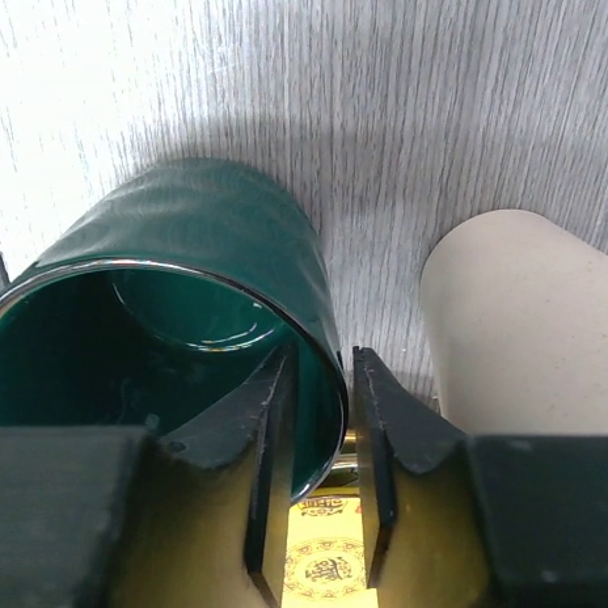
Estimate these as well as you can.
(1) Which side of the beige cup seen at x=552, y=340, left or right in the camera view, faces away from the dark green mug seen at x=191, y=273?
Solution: Right.
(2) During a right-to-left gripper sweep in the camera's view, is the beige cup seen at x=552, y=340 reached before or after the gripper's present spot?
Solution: Before.
